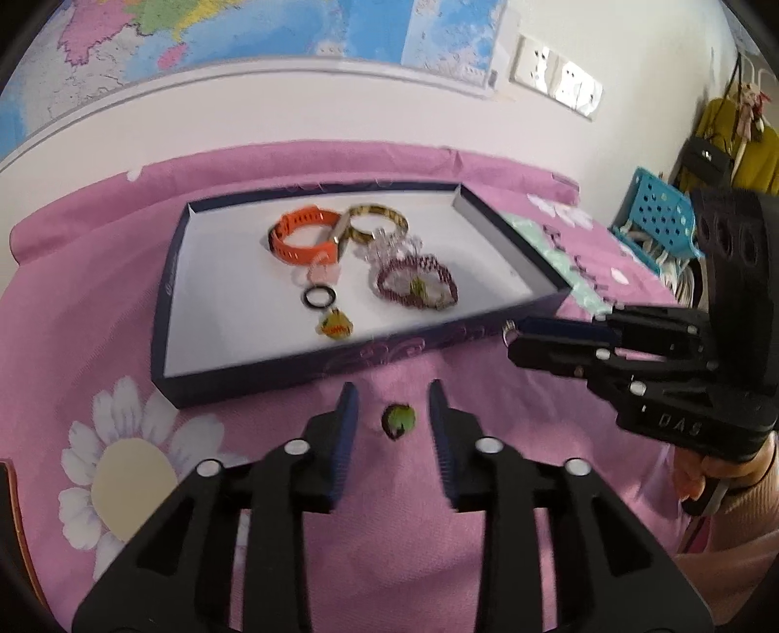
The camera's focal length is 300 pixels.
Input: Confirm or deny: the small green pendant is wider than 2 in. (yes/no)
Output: No.
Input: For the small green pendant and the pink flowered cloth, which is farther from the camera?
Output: The small green pendant.
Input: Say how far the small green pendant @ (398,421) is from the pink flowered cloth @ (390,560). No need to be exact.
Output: Approx. 3 in.
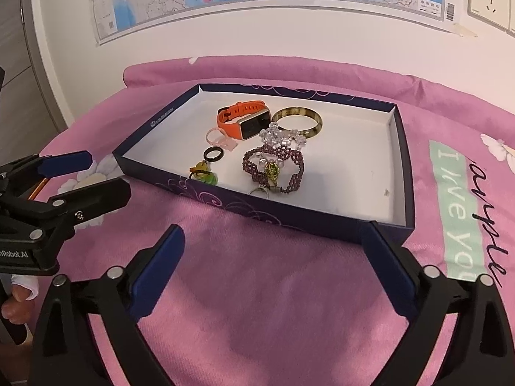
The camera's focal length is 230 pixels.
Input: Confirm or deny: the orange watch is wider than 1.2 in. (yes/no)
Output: Yes.
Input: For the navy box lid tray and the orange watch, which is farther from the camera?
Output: The orange watch.
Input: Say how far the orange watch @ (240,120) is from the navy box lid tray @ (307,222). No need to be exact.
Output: Approx. 5 in.
